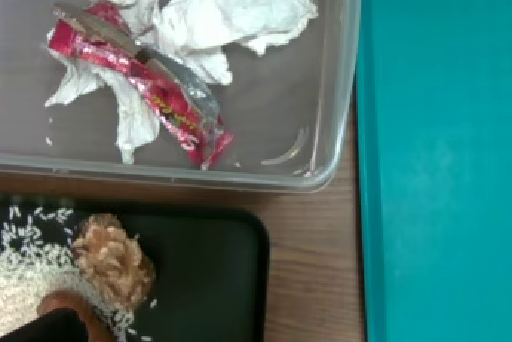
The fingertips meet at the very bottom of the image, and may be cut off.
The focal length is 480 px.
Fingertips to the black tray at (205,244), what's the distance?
26.3 cm.
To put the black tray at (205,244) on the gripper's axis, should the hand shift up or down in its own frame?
Down.
